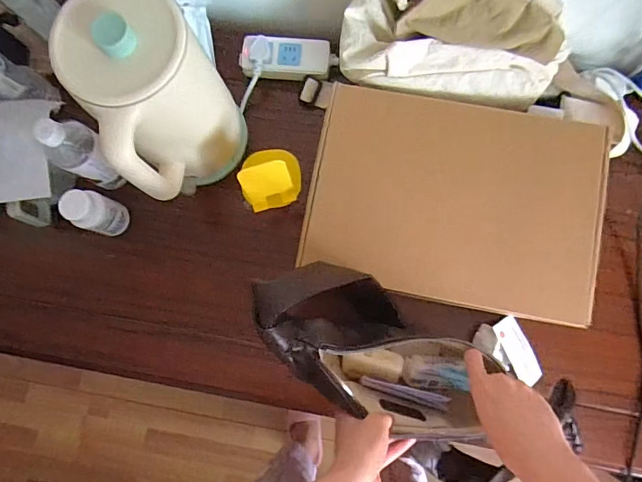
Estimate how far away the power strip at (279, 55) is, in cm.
63.9
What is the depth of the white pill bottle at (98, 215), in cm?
59.5
